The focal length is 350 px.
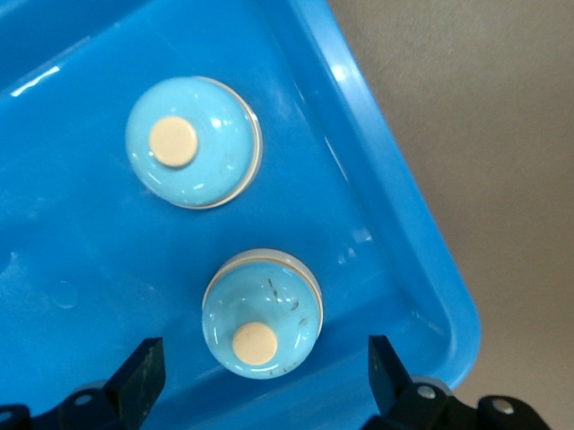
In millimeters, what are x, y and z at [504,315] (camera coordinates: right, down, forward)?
(123, 57, 196)

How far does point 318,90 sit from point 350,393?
15.8cm

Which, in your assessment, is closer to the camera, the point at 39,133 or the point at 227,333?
the point at 227,333

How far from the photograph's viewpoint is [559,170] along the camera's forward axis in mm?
183

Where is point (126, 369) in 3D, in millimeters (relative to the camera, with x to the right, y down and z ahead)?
(-57, 54, 121)

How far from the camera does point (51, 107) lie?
183 mm

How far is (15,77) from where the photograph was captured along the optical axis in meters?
0.18

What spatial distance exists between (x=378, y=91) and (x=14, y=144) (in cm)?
19.7

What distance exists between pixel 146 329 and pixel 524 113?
23.9 centimetres

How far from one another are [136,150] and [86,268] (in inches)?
3.59

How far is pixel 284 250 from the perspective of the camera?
0.632ft

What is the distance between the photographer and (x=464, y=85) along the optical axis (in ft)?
0.58

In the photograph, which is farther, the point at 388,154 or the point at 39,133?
the point at 39,133

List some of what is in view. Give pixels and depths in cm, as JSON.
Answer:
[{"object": "pale blue bell", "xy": [262, 312], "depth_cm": 15.7}]

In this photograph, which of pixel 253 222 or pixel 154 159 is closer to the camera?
pixel 154 159

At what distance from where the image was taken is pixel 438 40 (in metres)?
0.17

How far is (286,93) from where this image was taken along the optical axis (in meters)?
0.18

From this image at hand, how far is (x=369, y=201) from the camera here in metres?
0.18
